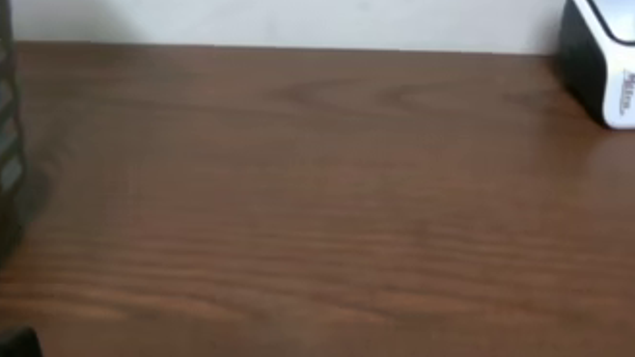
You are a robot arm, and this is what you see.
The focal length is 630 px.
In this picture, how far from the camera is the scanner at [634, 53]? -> Roughly 0.452 metres.
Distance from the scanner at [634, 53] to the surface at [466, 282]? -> Roughly 0.238 metres.
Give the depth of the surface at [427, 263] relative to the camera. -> Roughly 0.362 metres.
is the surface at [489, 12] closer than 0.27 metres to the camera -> No.
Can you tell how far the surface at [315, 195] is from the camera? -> Roughly 0.415 metres.
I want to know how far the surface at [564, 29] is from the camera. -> Roughly 0.530 metres.
